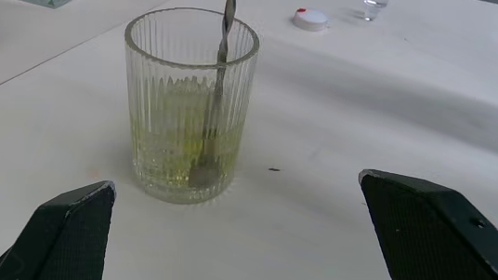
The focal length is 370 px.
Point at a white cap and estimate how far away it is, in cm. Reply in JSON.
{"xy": [309, 19], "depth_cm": 41.4}
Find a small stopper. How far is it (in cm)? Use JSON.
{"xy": [373, 2], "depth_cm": 44.3}
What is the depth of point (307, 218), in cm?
22.1
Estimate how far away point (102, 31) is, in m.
0.380
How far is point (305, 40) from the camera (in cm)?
39.9
